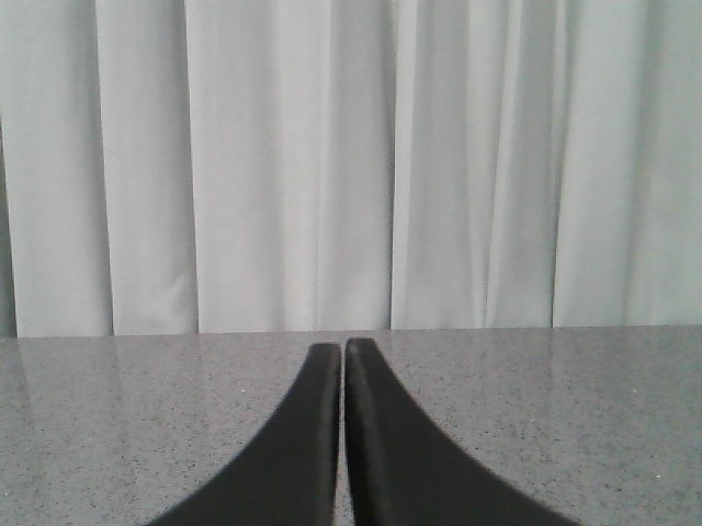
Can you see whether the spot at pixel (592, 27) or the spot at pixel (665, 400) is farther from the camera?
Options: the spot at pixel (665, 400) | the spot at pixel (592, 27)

the spot at pixel (592, 27)

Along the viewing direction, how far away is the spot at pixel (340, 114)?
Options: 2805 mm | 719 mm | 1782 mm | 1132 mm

719 mm

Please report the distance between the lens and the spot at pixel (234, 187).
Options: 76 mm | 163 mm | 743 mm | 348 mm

743 mm

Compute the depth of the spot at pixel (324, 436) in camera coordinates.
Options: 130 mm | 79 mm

79 mm

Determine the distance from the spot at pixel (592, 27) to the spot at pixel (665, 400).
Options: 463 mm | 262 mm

463 mm

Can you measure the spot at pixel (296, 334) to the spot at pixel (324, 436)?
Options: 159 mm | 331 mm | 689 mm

689 mm

